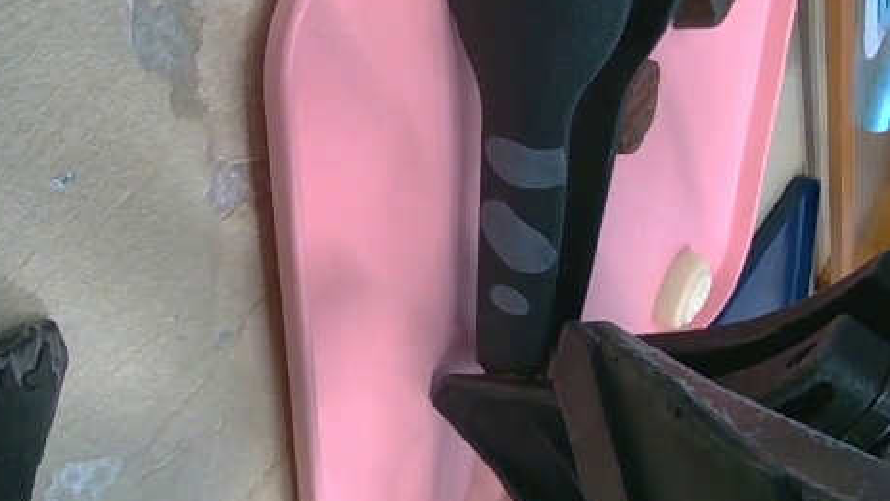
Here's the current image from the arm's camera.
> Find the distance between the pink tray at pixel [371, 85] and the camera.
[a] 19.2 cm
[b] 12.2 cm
a
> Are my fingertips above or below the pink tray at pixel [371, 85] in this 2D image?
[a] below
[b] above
a
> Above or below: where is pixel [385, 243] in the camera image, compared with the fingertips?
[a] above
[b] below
a
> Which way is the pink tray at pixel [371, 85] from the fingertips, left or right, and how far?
Right 0.8 cm.
